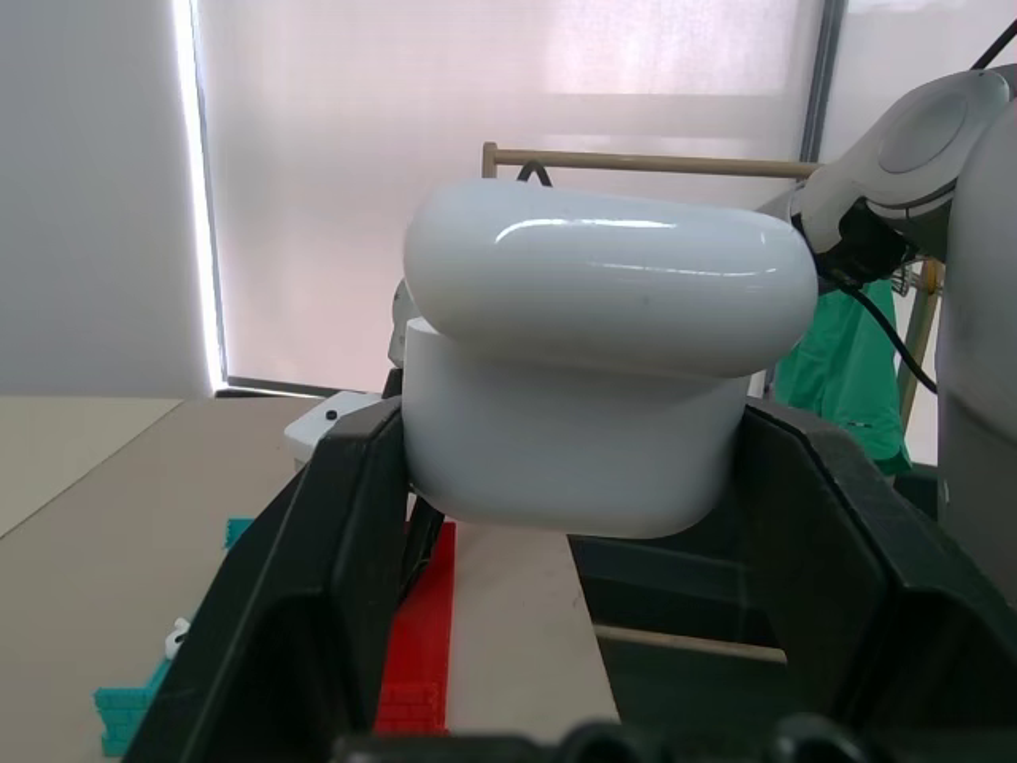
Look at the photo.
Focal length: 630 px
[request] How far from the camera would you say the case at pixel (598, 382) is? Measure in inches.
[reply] ~3.4 inches
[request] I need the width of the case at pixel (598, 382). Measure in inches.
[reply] ~1.9 inches
